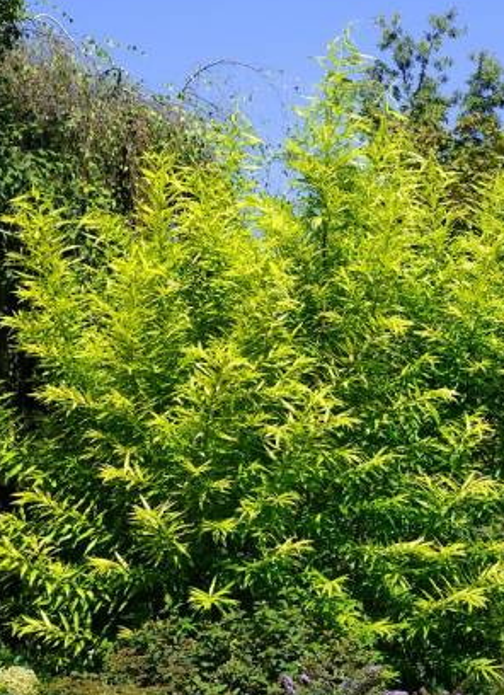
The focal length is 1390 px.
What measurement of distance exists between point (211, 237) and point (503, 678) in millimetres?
2941

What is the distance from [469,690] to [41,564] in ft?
8.45

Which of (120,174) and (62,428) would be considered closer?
(62,428)

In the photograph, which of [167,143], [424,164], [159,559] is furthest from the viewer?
[167,143]

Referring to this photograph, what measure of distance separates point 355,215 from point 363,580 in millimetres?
2173

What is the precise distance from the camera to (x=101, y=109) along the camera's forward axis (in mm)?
10708

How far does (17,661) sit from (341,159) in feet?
11.5

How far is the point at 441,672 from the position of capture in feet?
26.0

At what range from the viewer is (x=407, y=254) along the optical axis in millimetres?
7821

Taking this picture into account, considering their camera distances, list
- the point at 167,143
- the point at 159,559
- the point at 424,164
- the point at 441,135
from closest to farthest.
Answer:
the point at 159,559 → the point at 424,164 → the point at 167,143 → the point at 441,135

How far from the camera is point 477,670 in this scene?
25.8 feet

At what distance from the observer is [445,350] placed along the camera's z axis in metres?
8.17

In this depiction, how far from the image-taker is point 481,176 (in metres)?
11.2

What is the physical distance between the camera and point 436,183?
29.3ft

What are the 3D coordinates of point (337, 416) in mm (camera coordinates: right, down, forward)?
(457, 366, 7357)

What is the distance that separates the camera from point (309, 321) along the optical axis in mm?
8242

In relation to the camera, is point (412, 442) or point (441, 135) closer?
point (412, 442)

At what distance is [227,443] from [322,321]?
1.19m

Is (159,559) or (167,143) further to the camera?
(167,143)

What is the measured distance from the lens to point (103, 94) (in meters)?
10.8

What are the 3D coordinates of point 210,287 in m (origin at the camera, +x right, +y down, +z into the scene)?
(-0.24, -0.36, 8.15)

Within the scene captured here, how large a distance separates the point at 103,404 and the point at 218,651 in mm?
1761

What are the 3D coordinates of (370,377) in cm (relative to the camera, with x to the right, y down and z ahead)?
(68, 17, 797)
